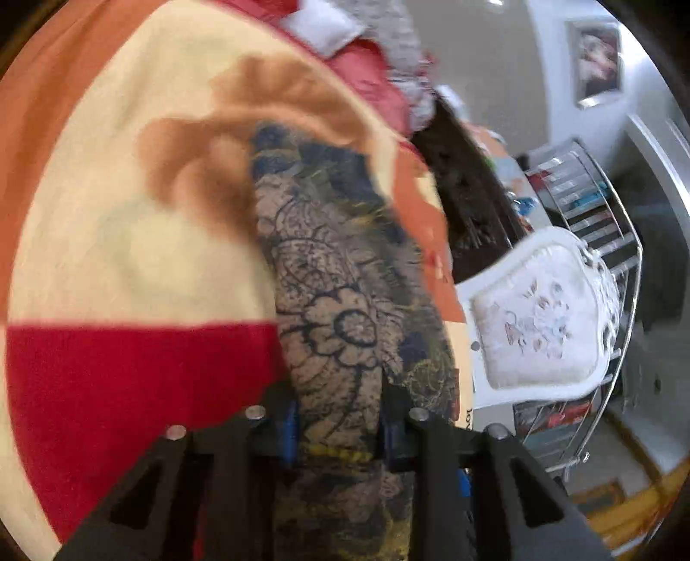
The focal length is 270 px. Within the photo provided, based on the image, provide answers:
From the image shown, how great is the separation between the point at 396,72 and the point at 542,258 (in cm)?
79.7

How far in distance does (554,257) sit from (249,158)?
30.30 inches

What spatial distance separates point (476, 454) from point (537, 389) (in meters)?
0.72

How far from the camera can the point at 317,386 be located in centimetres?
9.5

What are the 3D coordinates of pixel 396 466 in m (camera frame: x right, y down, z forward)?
(0.020, 0.054, 0.069)

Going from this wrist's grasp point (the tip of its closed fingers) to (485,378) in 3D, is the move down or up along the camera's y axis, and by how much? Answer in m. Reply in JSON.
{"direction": "down", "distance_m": 0.202}

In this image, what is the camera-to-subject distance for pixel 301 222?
0.394 feet

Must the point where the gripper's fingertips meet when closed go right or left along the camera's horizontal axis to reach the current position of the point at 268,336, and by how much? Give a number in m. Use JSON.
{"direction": "left", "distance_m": 0.029}

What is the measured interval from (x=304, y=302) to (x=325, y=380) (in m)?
0.03

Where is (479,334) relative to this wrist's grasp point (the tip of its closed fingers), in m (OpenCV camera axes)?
(0.410, 0.076, 0.528)

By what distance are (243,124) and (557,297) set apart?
782mm

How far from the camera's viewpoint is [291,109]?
6.08 inches

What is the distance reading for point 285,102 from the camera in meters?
0.15

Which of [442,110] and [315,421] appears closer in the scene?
[315,421]

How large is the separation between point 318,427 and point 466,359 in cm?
41.5

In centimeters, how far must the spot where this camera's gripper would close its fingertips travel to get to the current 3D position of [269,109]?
16.7

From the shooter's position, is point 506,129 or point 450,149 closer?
point 450,149

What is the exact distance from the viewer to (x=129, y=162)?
0.09 meters

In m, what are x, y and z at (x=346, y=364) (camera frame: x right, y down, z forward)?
(0.005, 0.026, 0.097)

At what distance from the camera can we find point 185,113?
10.7cm

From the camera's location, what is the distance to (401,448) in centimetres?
7.1

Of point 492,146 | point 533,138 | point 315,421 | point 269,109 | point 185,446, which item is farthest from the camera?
point 533,138

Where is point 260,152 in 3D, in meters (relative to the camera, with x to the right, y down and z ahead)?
(-0.040, -0.076, 0.124)

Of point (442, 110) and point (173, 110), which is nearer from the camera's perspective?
point (173, 110)

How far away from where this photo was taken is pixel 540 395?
1.697 ft

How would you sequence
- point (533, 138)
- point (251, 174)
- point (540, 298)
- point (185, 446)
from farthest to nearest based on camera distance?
point (533, 138)
point (540, 298)
point (251, 174)
point (185, 446)

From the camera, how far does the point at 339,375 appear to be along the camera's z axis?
9.6 centimetres
